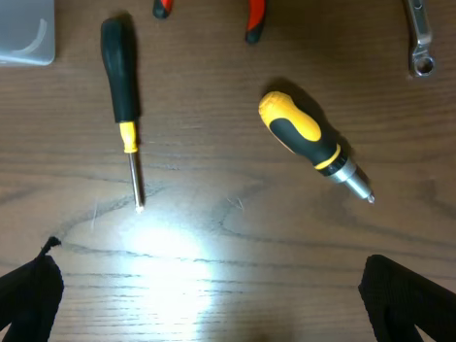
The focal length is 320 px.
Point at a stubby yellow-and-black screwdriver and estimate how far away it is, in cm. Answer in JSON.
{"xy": [296, 129], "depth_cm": 21.9}
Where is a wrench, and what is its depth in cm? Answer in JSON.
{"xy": [421, 60], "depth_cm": 23.0}
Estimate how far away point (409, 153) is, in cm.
24.7
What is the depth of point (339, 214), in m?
0.258
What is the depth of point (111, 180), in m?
0.263
